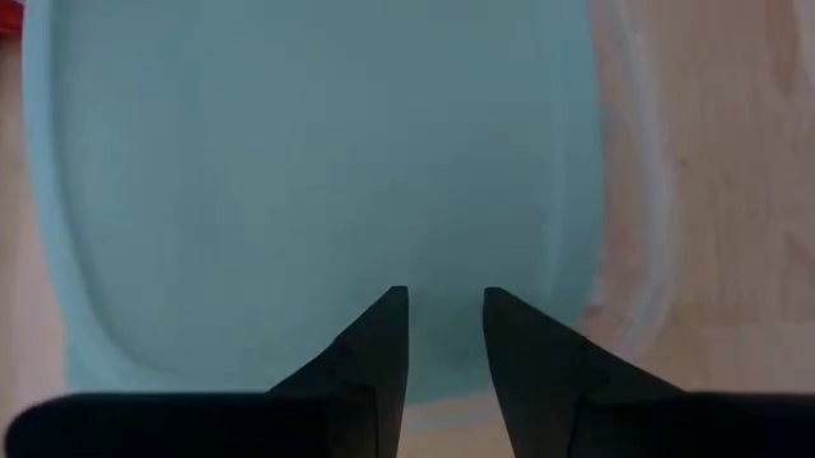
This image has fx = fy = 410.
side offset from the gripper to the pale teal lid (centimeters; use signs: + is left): +5
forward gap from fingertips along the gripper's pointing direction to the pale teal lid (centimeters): 6
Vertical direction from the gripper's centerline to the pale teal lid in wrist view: up
